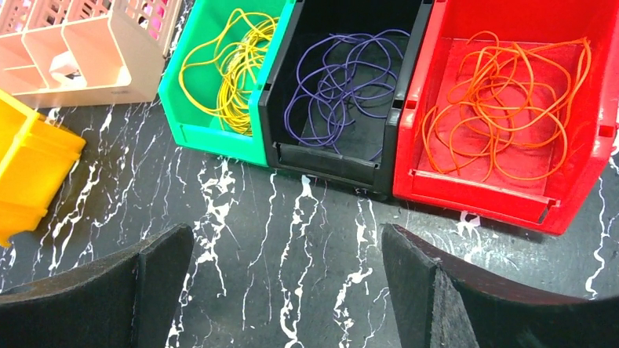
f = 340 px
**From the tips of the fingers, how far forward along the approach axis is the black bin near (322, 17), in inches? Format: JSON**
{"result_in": 10.3}

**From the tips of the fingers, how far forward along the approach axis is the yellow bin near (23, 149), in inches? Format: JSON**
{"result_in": 9.0}

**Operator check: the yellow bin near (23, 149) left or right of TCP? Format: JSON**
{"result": "left"}

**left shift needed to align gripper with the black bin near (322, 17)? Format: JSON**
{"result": false}

